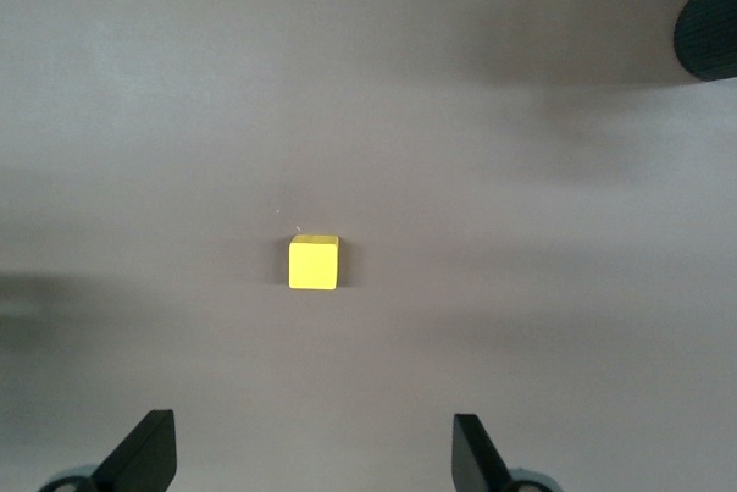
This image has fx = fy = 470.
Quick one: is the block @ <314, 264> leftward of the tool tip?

yes

